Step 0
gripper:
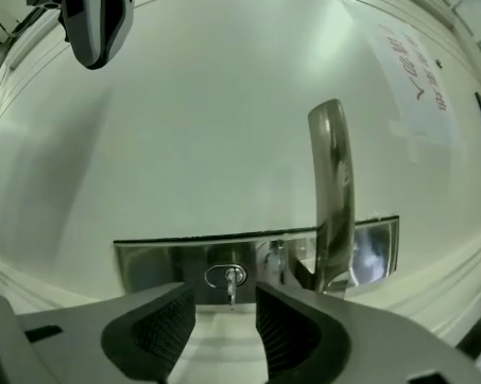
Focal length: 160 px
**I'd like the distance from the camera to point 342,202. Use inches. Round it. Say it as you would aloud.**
Three inches.

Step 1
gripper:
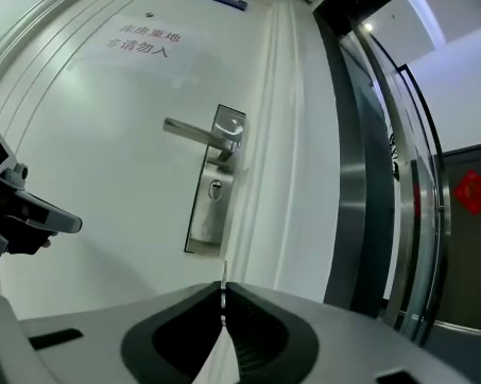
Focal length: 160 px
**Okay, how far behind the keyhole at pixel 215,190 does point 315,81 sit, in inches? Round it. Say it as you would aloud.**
Seven inches.

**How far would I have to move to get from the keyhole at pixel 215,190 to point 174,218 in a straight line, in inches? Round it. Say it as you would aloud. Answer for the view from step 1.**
Four inches.

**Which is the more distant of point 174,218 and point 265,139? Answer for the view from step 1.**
Point 265,139.

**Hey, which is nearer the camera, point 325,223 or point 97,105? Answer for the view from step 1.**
Point 97,105.

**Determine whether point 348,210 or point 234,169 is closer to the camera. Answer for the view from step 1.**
Point 234,169.

